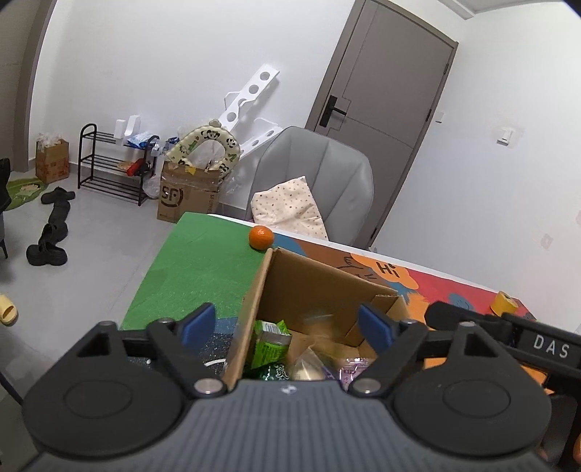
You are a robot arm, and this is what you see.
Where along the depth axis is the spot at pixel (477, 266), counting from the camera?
108.6 cm.
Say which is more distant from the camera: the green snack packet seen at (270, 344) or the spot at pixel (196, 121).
The spot at pixel (196, 121).
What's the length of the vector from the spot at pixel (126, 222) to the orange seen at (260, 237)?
148.6 cm.
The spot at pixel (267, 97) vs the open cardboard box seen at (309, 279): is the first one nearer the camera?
No.
